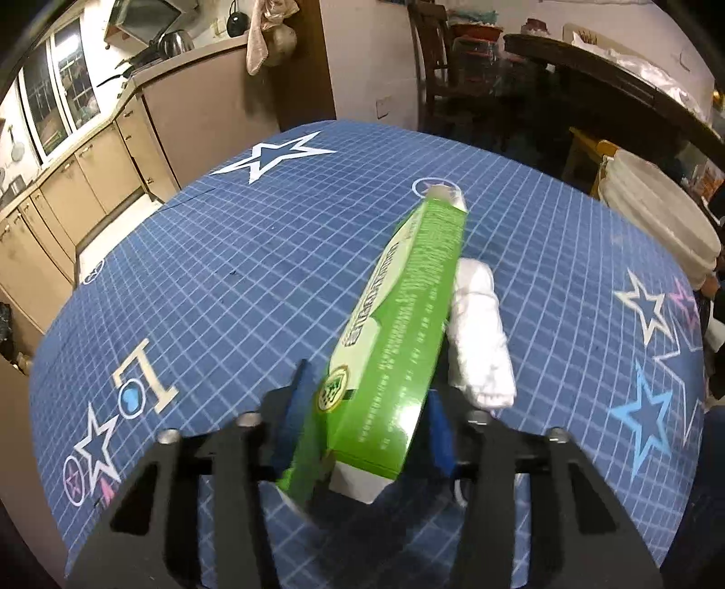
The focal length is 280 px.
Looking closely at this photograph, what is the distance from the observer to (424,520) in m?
0.085

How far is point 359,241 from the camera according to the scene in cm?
18.6

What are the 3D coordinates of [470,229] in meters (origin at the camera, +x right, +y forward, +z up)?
(0.076, 0.186, 0.051)

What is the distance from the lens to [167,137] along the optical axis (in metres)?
0.663

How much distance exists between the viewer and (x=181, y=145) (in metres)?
0.728

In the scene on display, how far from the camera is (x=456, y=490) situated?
3.63 inches

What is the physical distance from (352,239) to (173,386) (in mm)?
151

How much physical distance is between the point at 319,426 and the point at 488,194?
220mm

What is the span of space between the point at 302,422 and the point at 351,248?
0.403 feet

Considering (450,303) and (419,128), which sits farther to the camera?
(419,128)

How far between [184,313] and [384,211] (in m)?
0.165

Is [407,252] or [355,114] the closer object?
[407,252]

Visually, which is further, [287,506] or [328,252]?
[328,252]

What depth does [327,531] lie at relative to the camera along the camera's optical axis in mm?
85

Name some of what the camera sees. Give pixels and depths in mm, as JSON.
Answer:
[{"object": "crumpled white wad", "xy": [480, 335], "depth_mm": 108}, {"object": "long green carton", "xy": [399, 317], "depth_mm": 110}]

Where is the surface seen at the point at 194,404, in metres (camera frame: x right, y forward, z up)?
(-0.093, 0.123, -0.057)

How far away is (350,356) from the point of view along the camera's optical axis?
0.109 m

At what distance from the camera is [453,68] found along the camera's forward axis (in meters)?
1.168
